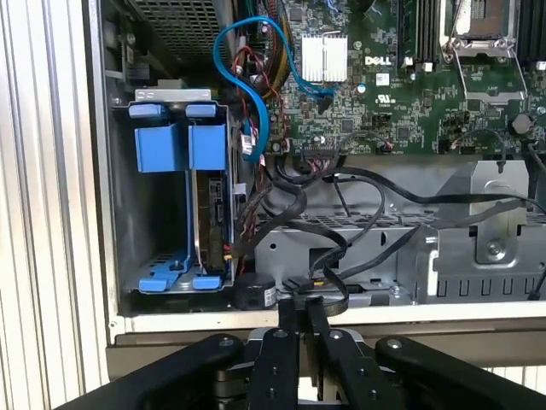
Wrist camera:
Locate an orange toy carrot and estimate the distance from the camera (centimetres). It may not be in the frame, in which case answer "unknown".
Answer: unknown
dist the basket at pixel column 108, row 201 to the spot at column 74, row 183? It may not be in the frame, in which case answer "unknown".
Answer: unknown
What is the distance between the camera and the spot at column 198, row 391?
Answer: 9.2 cm
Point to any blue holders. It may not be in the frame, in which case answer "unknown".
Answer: column 159, row 147
